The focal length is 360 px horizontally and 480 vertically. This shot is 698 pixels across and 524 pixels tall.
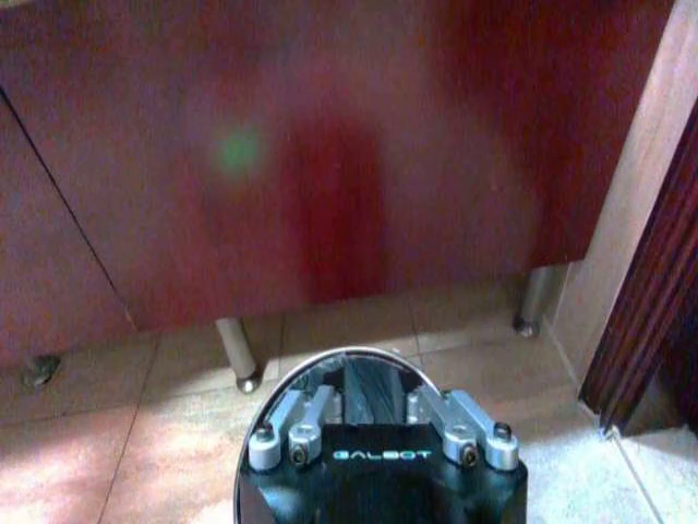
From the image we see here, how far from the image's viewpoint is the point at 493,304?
31.62 inches

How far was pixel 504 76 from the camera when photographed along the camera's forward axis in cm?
43.7

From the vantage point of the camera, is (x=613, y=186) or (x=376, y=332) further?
(x=376, y=332)

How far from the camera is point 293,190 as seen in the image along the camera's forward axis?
1.595 feet

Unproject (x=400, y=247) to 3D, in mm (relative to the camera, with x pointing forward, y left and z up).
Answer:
(551, -76, 26)

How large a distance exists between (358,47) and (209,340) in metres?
0.629

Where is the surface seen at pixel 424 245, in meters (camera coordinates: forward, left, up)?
(0.554, -0.114, 0.029)

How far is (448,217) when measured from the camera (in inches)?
21.02

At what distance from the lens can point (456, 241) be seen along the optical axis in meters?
0.557

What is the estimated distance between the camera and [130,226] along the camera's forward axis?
0.488 metres

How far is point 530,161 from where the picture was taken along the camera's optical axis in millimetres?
500

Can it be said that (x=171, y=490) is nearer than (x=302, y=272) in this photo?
No

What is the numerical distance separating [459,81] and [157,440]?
0.717m

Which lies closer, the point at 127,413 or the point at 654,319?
the point at 654,319

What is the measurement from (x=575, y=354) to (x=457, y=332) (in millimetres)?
220

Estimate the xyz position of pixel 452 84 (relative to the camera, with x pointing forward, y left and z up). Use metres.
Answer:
(0.436, -0.123, 0.171)

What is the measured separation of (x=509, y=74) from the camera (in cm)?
43.6

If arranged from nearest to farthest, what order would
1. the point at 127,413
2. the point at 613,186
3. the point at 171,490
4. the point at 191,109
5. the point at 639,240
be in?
the point at 191,109
the point at 639,240
the point at 613,186
the point at 171,490
the point at 127,413

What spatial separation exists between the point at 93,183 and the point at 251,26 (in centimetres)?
25.9

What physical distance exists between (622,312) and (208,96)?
609mm

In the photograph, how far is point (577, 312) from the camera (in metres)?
0.651

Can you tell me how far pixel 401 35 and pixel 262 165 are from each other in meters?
0.208

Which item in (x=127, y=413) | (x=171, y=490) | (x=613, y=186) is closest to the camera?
(x=613, y=186)
